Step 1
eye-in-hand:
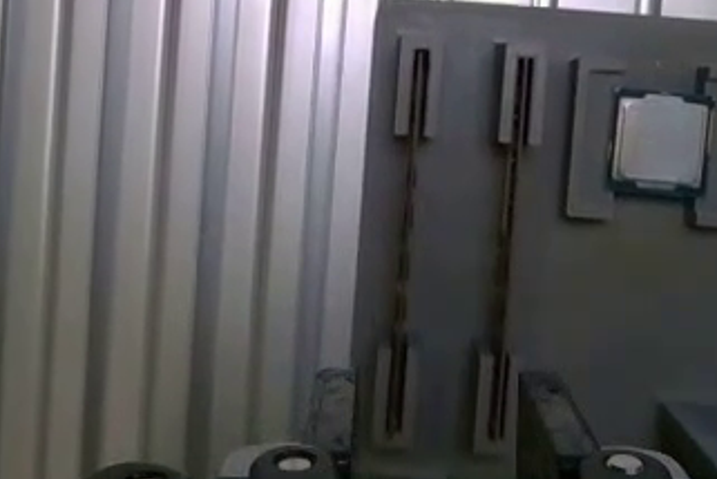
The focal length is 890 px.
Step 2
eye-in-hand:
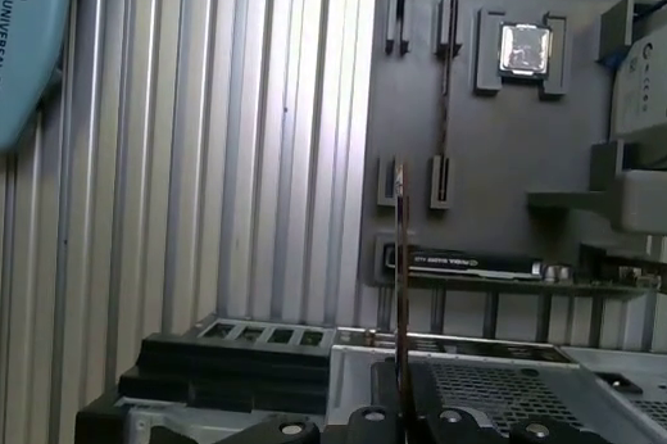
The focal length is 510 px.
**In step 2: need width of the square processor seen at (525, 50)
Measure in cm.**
3.4

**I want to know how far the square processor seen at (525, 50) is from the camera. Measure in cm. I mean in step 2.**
34.4

